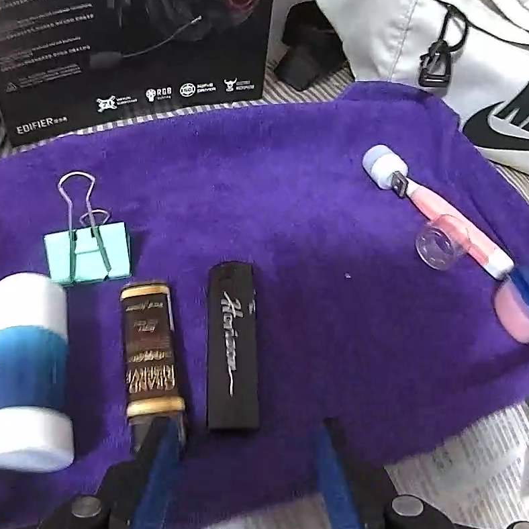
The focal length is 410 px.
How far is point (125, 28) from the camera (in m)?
0.220
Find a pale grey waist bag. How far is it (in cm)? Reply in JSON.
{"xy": [520, 59], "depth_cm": 20.6}
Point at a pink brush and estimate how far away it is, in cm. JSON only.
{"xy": [443, 217], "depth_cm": 22.3}
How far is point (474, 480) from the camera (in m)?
0.157
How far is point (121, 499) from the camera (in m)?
0.081
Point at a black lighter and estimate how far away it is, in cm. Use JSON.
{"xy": [230, 344], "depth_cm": 16.9}
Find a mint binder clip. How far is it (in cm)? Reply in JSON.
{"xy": [88, 254], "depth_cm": 18.9}
